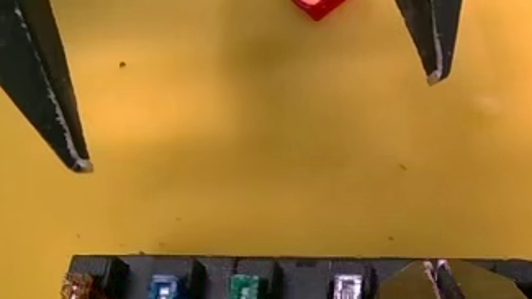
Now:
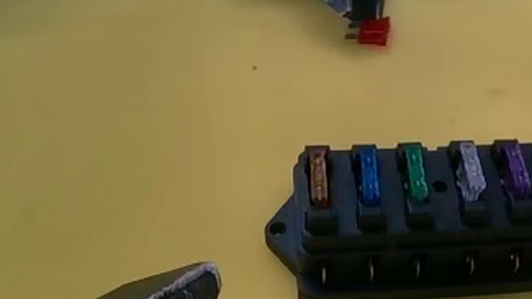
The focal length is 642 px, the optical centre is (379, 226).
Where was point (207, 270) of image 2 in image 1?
on the gripper
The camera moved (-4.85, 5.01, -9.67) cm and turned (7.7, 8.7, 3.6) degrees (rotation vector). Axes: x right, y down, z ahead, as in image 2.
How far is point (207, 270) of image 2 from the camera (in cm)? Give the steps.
Match in image 1: it moves with the camera, so can't triangulate
Depth by eye: about 10.2 cm
